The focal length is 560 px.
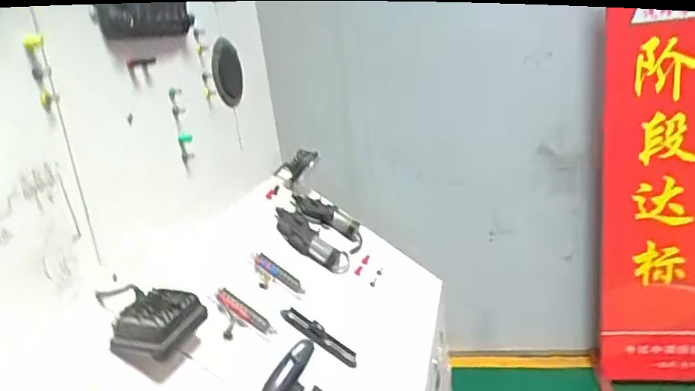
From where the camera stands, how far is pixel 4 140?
0.574 m

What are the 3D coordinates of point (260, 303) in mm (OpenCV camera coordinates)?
(-144, 179, 931)

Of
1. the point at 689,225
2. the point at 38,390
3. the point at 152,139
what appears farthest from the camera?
the point at 689,225

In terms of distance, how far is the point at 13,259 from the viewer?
58.3 cm

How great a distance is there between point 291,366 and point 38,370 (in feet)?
0.920

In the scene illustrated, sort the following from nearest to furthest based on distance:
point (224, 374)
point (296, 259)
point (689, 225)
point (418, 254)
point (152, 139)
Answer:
point (224, 374) → point (152, 139) → point (296, 259) → point (418, 254) → point (689, 225)

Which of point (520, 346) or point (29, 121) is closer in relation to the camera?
point (29, 121)

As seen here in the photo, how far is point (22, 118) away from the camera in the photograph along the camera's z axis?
599 mm

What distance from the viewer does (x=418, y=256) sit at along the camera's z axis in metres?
1.892

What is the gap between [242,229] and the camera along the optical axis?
3.388 feet

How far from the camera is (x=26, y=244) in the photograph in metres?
0.603

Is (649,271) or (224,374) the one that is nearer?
(224,374)

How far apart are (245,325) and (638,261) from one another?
2.089m

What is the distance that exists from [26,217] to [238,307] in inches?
12.65

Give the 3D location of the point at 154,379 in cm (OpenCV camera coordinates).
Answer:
(-23.0, 22.0, 67.4)

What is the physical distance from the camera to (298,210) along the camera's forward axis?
1.201 m

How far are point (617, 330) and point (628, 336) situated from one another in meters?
0.076

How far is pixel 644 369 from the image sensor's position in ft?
8.102

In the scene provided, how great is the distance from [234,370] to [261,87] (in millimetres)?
671

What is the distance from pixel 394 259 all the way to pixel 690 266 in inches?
70.57

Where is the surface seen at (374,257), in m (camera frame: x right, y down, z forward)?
(0.059, 0.137, 1.244)

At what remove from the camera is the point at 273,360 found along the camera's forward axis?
33.14 inches

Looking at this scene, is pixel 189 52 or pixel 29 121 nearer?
pixel 29 121
